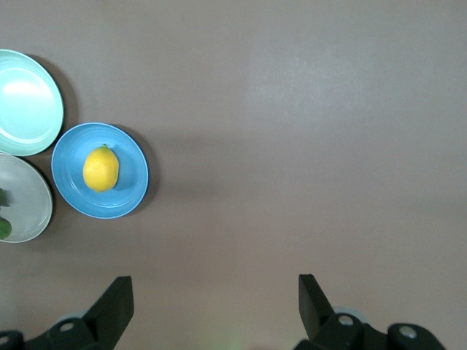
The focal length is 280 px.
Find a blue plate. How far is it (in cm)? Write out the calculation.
Position in the image: (112, 203)
Opposite edges: (52, 170), (147, 170)
Span in pixels = 147 - 52 = 95 px
True span ≈ 19.4 cm
Distance from the camera = focal length · true span / span in pixels = 280 · 19.4 / 95 = 57.2 cm
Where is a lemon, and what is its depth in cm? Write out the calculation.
Position in the image: (101, 164)
Opposite edges: (92, 152), (110, 188)
Span in pixels = √((110 - 92)² + (188 - 152)²) = 40 px
True span ≈ 7.6 cm
Distance from the camera = focal length · true span / span in pixels = 280 · 7.6 / 40 = 53.2 cm
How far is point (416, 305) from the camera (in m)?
0.62
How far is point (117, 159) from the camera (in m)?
0.57
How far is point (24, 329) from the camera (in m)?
0.69
